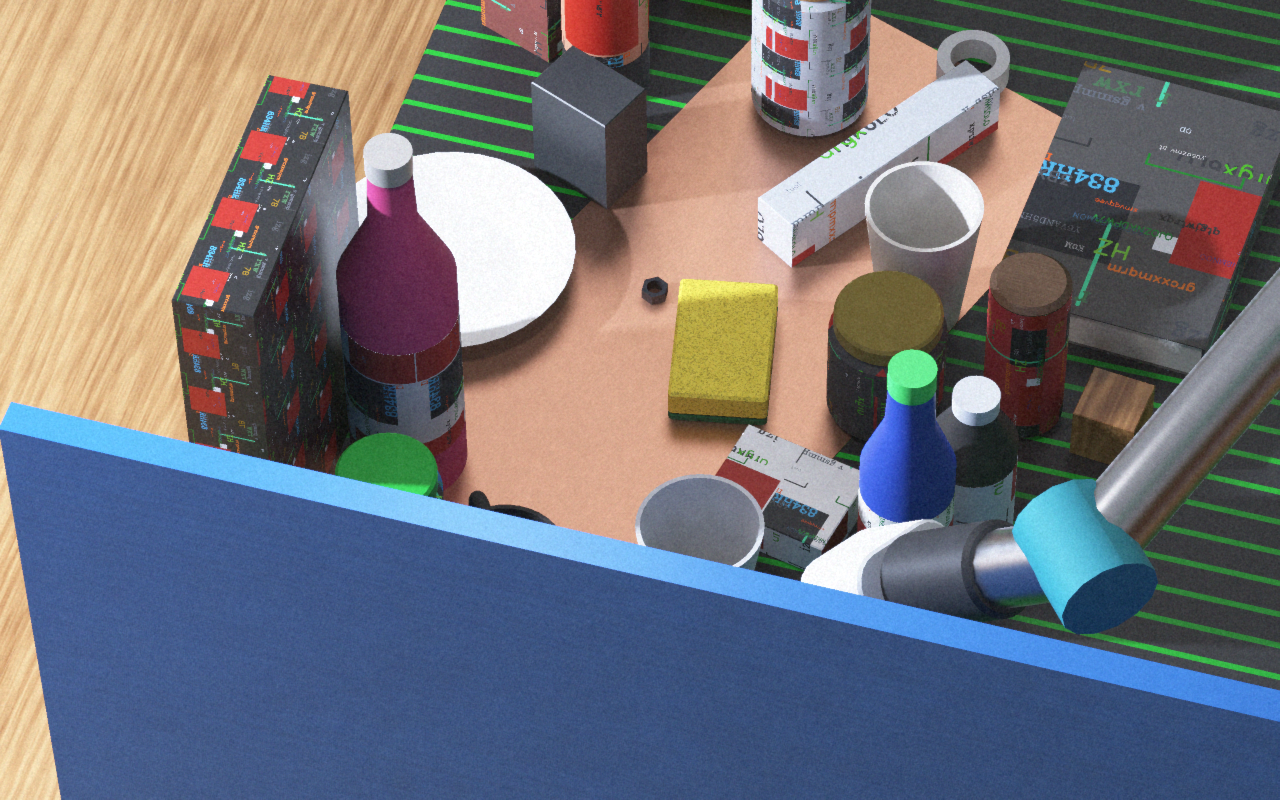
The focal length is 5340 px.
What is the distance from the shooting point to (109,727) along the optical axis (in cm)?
319.1

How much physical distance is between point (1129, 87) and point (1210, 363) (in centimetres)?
65.8

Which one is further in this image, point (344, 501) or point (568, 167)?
point (568, 167)

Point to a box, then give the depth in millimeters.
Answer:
(589, 127), 3572 millimeters

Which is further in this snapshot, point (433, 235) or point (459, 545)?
point (433, 235)

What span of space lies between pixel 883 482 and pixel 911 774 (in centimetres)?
34.6

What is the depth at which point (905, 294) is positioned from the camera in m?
3.453

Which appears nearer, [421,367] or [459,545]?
[459,545]

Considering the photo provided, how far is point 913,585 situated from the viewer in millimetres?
3076

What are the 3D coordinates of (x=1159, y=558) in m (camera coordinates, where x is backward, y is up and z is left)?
(-3.439, -0.102, -0.334)

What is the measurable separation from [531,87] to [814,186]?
0.201 metres

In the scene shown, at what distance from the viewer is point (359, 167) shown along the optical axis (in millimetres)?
4544

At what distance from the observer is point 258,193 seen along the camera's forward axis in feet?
10.716

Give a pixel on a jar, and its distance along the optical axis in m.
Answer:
(871,340), 3.429 m

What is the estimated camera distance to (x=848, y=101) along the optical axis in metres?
3.643

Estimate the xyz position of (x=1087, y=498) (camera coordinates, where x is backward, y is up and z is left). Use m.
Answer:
(-2.993, -0.055, -0.251)

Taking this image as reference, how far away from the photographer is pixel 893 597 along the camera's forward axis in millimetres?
3092

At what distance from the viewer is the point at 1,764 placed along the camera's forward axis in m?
4.164

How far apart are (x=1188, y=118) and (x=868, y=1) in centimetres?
23.6
